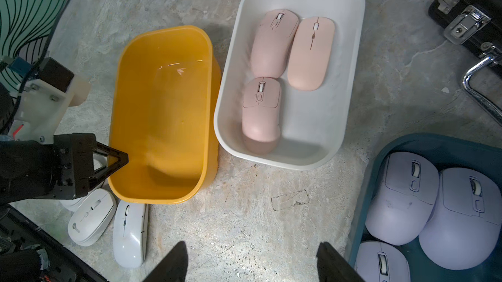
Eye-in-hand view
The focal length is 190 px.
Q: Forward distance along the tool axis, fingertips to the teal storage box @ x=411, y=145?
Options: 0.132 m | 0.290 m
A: 0.132 m
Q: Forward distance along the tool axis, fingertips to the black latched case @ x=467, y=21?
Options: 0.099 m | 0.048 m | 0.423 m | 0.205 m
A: 0.205 m
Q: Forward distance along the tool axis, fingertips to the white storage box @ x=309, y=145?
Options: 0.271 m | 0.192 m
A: 0.192 m
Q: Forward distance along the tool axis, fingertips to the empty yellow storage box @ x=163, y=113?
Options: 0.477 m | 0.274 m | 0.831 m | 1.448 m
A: 0.274 m
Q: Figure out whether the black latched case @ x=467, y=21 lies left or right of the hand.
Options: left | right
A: right
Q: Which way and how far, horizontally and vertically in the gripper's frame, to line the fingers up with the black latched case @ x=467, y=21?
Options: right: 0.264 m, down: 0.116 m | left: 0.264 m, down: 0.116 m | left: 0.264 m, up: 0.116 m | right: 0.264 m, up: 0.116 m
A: right: 0.264 m, up: 0.116 m
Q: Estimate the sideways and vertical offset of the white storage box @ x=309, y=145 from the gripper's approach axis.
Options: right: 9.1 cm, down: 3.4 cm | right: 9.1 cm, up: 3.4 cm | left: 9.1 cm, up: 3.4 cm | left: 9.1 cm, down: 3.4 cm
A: right: 9.1 cm, down: 3.4 cm
